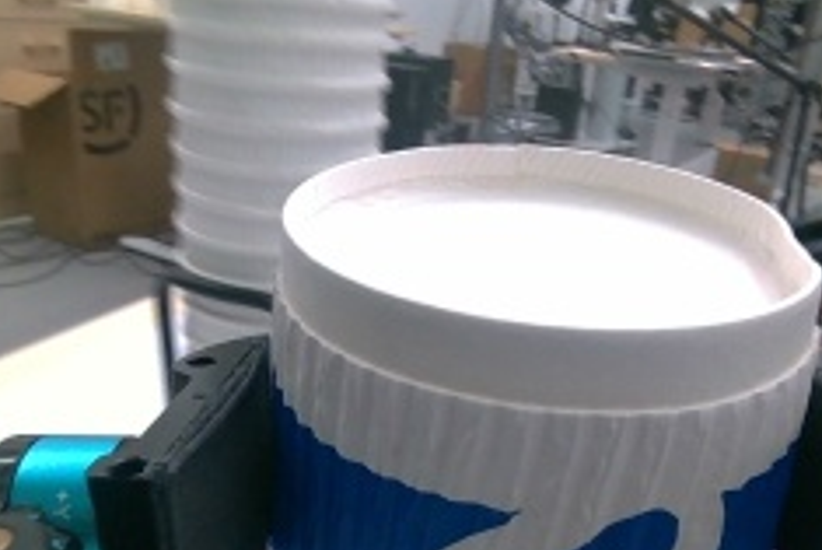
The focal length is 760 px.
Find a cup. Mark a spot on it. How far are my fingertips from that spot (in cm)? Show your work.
Where the fingertips would meet: pixel (509, 431), depth ≈ 11.4 cm
Cup: pixel (543, 488), depth ≈ 6.5 cm
Ahead = object depth - fingertip depth = 6.5 - 11.4 = -4.9 cm
Right of the fingertips ≈ -0.1 cm
Down from the fingertips ≈ 0.2 cm
Straight-line distance = √(ahead² + right² + down²) = √((-4.9)² + (-0.1)² + 0.2²) = 4.9 cm
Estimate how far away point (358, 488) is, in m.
0.071
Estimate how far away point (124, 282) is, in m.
2.243
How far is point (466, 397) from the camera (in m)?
0.063
